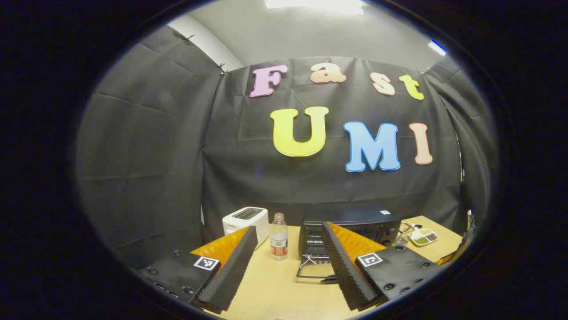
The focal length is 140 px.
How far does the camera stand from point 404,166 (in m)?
0.644

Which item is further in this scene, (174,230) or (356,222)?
(174,230)

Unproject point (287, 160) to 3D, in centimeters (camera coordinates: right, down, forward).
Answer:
(2.1, -1.9, 80.7)

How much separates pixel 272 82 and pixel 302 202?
0.968 meters

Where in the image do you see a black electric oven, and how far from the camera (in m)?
[350,224], 0.372 m

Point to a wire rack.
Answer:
(403, 234)

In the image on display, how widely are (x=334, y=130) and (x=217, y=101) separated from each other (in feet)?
3.034

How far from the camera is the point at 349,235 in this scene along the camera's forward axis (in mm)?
108

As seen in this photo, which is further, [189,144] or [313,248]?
[189,144]

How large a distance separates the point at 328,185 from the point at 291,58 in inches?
45.79

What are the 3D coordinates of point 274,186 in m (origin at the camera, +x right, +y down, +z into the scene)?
(-0.054, 0.156, 0.812)

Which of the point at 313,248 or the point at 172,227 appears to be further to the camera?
the point at 172,227

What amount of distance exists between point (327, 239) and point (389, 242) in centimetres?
45.6

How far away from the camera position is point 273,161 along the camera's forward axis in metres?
0.824

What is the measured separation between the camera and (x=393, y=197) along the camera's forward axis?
64.6cm

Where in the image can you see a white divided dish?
(424,236)

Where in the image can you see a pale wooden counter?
(275, 293)

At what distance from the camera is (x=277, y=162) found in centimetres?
81.8

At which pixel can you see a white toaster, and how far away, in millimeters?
(245, 222), 475 millimeters

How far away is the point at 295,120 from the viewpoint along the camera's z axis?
2.727ft

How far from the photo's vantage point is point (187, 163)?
2.339ft

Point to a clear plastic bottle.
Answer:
(279, 238)

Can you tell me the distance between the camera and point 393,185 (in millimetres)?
653
